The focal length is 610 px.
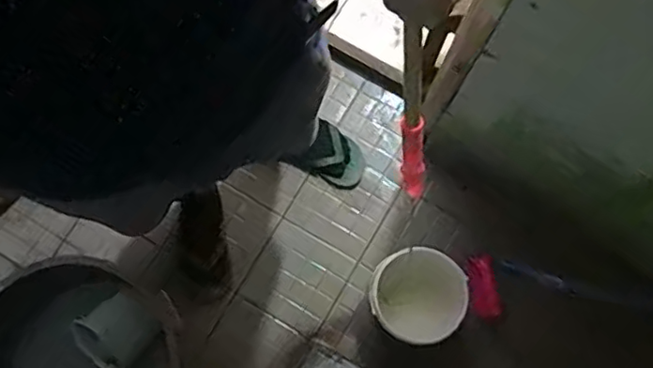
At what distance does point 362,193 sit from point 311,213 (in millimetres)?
126

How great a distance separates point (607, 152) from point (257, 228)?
751 millimetres

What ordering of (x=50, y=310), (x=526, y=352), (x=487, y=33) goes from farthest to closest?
(x=50, y=310)
(x=526, y=352)
(x=487, y=33)

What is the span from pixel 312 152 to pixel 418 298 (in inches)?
16.32

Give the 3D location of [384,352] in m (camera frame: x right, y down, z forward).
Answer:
(0.123, 0.358, 1.290)

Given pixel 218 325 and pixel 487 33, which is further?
pixel 218 325

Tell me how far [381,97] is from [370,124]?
0.070 m

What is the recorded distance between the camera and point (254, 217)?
1.362m

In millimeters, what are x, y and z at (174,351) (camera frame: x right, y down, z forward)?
(-323, 355, 1286)

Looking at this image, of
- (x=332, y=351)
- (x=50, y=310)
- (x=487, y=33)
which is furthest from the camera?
(x=50, y=310)

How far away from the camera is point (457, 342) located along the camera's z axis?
1.278 metres

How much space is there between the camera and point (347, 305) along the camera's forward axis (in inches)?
52.19

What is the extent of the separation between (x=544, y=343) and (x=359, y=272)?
1.332ft

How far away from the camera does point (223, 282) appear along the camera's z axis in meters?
1.334

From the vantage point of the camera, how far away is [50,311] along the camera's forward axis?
4.478 ft

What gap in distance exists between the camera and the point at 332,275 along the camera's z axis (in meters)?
1.347

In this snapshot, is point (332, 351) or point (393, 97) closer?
point (332, 351)

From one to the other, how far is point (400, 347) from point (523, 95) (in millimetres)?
630

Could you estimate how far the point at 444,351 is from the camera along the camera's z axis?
4.193ft

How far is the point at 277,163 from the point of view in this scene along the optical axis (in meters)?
1.379

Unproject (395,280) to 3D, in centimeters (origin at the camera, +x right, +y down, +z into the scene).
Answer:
(13.5, 18.9, 119.2)

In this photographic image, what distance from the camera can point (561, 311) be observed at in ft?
4.034
